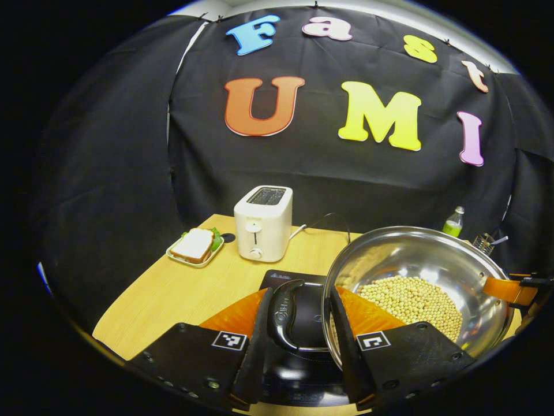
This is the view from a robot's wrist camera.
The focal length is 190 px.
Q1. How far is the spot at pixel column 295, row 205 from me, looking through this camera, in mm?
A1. 721

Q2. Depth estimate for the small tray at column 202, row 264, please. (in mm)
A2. 405

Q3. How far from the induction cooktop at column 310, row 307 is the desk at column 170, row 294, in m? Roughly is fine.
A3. 0.29

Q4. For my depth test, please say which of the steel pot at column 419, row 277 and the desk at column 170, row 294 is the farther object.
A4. desk

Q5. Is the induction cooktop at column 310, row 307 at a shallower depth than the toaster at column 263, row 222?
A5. yep

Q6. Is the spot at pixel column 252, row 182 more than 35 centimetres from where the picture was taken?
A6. yep

